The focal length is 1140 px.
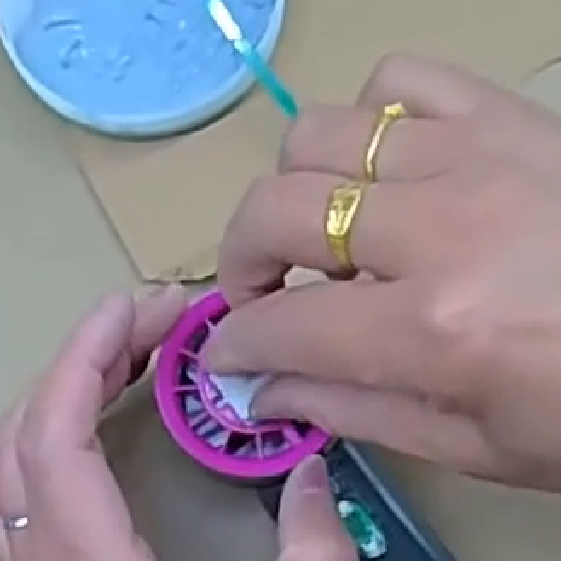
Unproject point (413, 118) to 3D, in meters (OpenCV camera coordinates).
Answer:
(0.031, -0.038, 0.281)

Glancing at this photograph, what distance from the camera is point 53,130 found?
417 mm

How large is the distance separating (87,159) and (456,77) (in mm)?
168

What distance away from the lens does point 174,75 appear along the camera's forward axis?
414 millimetres

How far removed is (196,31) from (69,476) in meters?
0.20

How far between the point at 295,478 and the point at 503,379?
0.304 ft

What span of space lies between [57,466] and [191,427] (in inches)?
2.35

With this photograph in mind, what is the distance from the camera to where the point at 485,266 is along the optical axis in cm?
24.8

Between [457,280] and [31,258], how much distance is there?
0.20m

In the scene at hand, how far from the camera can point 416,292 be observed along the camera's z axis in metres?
0.25

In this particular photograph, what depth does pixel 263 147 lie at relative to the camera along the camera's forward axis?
405 mm

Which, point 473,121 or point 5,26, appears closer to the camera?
point 473,121

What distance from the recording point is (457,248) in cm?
25.1

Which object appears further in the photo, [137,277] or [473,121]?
[137,277]

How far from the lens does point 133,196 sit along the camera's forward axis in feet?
1.34

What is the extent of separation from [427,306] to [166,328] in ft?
0.38

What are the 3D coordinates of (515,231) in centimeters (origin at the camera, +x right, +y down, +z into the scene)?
(5.1, -1.0, 25.6)

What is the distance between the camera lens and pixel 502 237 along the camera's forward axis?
0.25 meters

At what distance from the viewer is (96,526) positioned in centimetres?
28.5

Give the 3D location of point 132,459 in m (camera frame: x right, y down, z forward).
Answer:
(-0.051, 0.061, 0.384)
